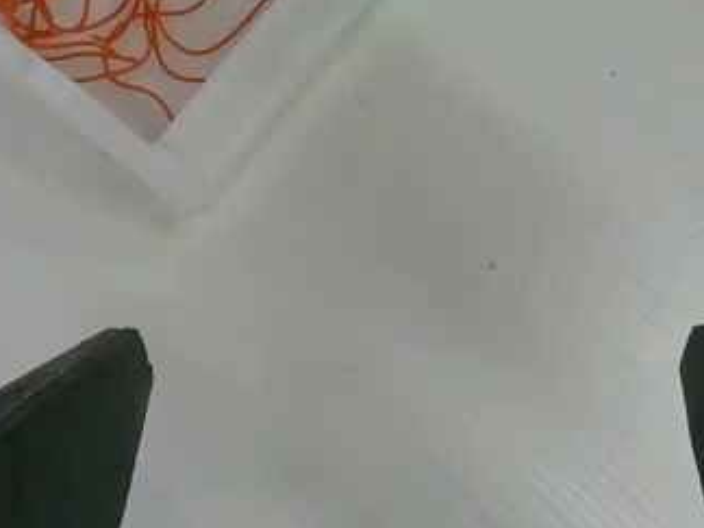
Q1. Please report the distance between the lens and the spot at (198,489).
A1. 34.8cm.

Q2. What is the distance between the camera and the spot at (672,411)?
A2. 34.3cm.

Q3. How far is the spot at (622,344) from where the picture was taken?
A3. 34.8cm.

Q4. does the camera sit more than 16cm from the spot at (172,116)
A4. Yes.

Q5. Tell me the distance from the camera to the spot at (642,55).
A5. 36.8cm.

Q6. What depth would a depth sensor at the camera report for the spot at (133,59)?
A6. 37.2cm.

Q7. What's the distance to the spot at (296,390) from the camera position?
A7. 35.2cm.

